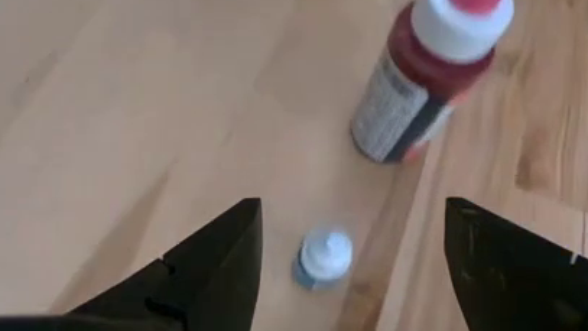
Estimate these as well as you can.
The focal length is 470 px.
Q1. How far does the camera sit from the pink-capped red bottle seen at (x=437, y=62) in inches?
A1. 5.5 inches

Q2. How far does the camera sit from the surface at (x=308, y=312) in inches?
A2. 7.4 inches

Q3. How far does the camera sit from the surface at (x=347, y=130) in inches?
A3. 8.5 inches

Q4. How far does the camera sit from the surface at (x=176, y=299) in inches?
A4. 2.5 inches

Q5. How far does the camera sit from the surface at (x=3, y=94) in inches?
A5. 8.1 inches

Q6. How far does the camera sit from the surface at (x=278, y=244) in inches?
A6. 7.7 inches

